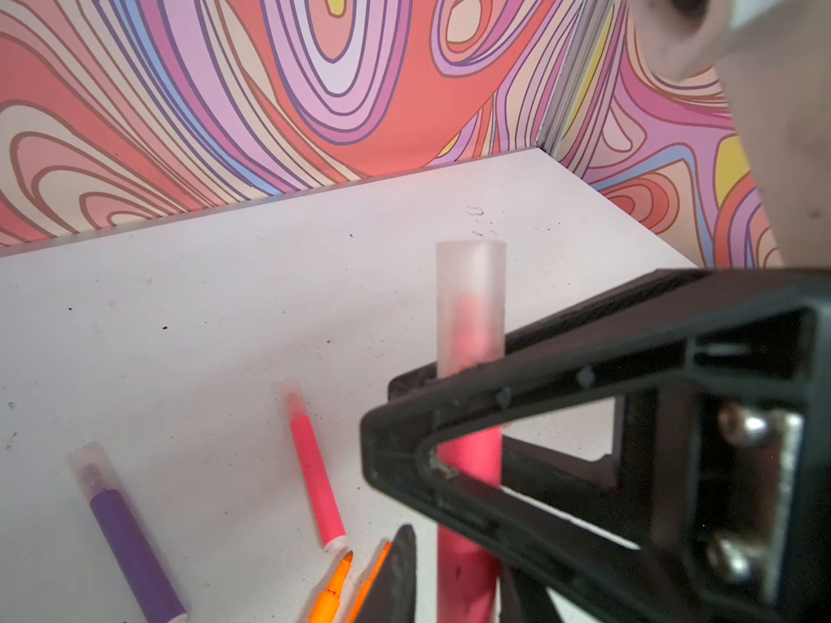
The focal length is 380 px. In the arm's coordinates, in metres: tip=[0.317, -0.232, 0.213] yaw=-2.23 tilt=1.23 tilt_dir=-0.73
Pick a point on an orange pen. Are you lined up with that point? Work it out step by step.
Orange pen: at (323, 612)
Going straight down, the gripper lands at: (454, 550)
Error right in the image ~ -0.040 m
Error up in the image ~ 0.016 m (measured parallel to the ground, though from here the point appears below the landing spot)
Image right, in the arm's axes = (cos(yaw), sin(yaw)) = (cos(-2.23), sin(-2.23)) = (-0.612, -0.790)
Image up, in the arm's axes = (-sin(yaw), cos(yaw)) = (0.790, -0.612)
Move = error right * image right + error up * image up = -0.040 * (-0.612, -0.790) + 0.016 * (0.790, -0.612) = (0.037, 0.022) m
Target = tip + move = (0.317, -0.232) + (0.037, 0.022) = (0.354, -0.210) m
Length of the move = sqrt(0.037**2 + 0.022**2) = 0.043 m
Lined up (within 0.02 m)? 0.043 >= 0.02, so no
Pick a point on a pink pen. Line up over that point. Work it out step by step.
Pink pen: at (323, 503)
Going straight down, the gripper lands at: (454, 550)
Error right in the image ~ -0.054 m
Error up in the image ~ 0.075 m
Image right, in the arm's axes = (cos(yaw), sin(yaw)) = (cos(-2.23), sin(-2.23)) = (-0.612, -0.790)
Image up, in the arm's axes = (-sin(yaw), cos(yaw)) = (0.790, -0.612)
Move = error right * image right + error up * image up = -0.054 * (-0.612, -0.790) + 0.075 * (0.790, -0.612) = (0.092, -0.003) m
Target = tip + move = (0.317, -0.232) + (0.092, -0.003) = (0.409, -0.235) m
Length of the move = sqrt(0.092**2 + (-0.003)**2) = 0.092 m
Lined up already (within 0.02 m)? 0.092 >= 0.02, so no
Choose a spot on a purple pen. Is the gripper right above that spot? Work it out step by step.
Purple pen: at (158, 600)
Going straight down, the gripper lands at: (454, 550)
Error right in the image ~ -0.133 m
Error up in the image ~ 0.018 m (measured parallel to the ground, though from here the point appears below the landing spot)
Image right, in the arm's axes = (cos(yaw), sin(yaw)) = (cos(-2.23), sin(-2.23)) = (-0.612, -0.790)
Image up, in the arm's axes = (-sin(yaw), cos(yaw)) = (0.790, -0.612)
Move = error right * image right + error up * image up = -0.133 * (-0.612, -0.790) + 0.018 * (0.790, -0.612) = (0.096, 0.094) m
Target = tip + move = (0.317, -0.232) + (0.096, 0.094) = (0.413, -0.138) m
Length of the move = sqrt(0.096**2 + 0.094**2) = 0.134 m
Lined up (within 0.02 m)? 0.134 >= 0.02, so no
